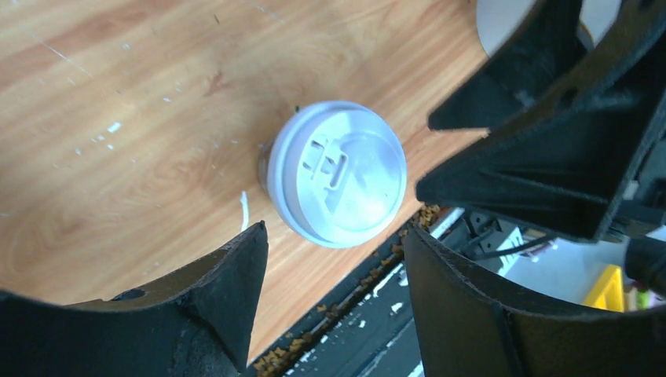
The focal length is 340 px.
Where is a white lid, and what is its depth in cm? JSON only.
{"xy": [336, 182], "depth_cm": 19.2}
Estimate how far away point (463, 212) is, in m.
0.40
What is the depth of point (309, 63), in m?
0.29
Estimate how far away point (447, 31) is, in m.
0.35
